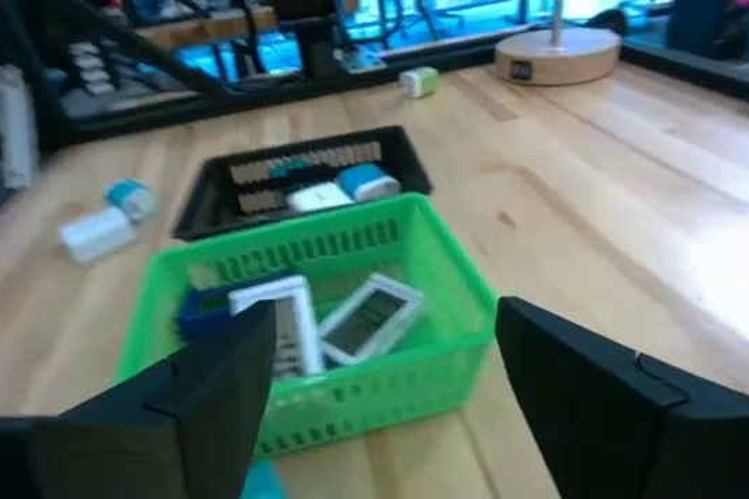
Is the green basket at (x=387, y=236) at a distance of less than 9 cm from the tips of the gripper fingers? no
